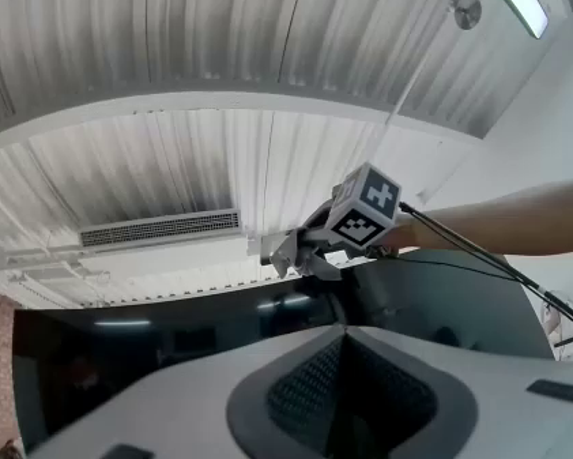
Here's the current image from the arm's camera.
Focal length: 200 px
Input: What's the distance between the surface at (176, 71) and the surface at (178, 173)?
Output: 0.76 m
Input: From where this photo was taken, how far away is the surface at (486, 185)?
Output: 1.60 m
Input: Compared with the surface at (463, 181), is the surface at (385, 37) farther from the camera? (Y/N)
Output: N
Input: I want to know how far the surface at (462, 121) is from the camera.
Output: 1.54 m
